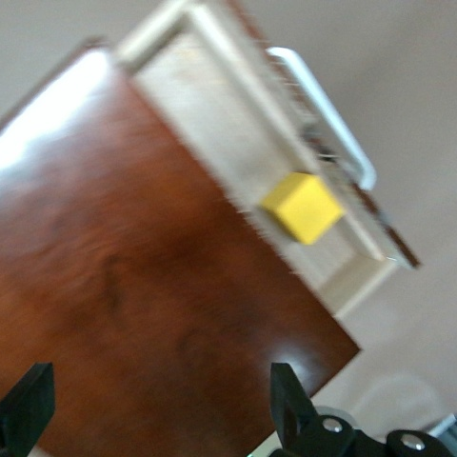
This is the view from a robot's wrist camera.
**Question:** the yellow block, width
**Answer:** 6.5 cm

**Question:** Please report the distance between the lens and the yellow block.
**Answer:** 35.1 cm

